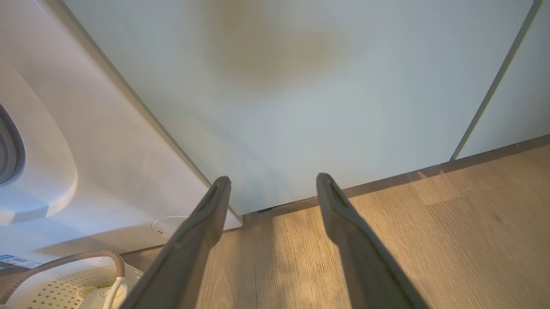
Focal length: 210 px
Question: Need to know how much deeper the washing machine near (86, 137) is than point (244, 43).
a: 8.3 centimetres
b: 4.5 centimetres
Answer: b: 4.5 centimetres

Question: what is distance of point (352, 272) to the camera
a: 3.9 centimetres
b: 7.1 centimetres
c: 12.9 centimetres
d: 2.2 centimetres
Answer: b: 7.1 centimetres

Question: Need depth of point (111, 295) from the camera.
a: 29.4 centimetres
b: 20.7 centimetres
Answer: a: 29.4 centimetres

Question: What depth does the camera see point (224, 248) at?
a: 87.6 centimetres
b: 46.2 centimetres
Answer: b: 46.2 centimetres

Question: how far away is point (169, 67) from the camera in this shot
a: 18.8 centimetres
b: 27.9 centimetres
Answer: a: 18.8 centimetres

